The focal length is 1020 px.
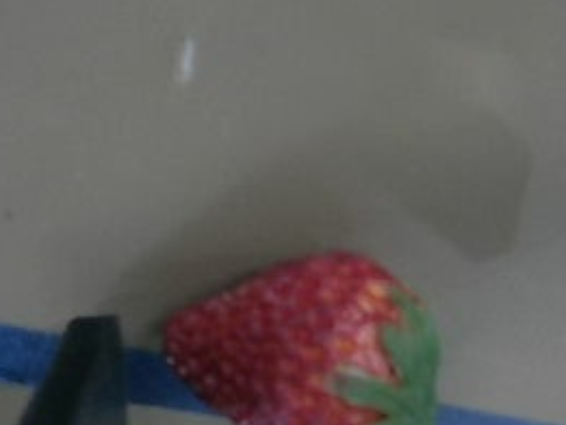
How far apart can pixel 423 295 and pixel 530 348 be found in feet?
0.082

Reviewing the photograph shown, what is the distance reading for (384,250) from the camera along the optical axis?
156 millimetres

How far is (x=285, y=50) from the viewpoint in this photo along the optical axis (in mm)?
135

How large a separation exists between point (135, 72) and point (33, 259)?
0.030 metres

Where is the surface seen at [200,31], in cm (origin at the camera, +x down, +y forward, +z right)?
(-2.3, 13.0, -1.1)

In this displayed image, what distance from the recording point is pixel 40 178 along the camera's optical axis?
0.135 meters

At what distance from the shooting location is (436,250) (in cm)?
15.9

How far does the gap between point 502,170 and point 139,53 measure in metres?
0.059

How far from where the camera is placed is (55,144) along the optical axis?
0.437 feet

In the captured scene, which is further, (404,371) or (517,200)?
(517,200)

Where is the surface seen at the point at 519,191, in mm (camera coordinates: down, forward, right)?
(-3, 158, 37)

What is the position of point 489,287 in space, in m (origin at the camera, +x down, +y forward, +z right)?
(0.012, 0.166, 0.033)

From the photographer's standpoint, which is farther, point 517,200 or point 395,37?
point 517,200

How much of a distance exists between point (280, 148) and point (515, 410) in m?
0.072

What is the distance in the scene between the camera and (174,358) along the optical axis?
0.150 metres

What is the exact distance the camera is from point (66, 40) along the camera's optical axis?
0.126 meters

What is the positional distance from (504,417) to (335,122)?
0.070 metres

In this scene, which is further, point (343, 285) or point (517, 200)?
point (517, 200)

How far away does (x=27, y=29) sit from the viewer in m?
0.124

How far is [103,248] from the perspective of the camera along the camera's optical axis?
14.3 cm

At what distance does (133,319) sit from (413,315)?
0.041 metres
